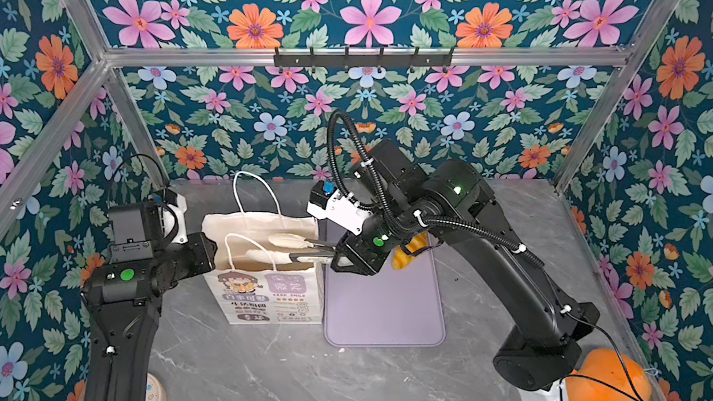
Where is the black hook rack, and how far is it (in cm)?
(281, 59), 93.2 cm
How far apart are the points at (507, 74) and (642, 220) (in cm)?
45.6
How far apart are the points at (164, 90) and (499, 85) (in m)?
0.827
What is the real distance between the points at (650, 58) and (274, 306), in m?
0.976
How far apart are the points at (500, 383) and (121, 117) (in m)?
1.090
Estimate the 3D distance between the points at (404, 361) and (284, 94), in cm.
69.7
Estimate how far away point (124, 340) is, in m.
0.458
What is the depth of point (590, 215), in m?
1.142
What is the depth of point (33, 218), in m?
0.782
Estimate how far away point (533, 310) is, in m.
0.477
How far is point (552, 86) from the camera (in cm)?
103.1
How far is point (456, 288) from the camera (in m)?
1.014
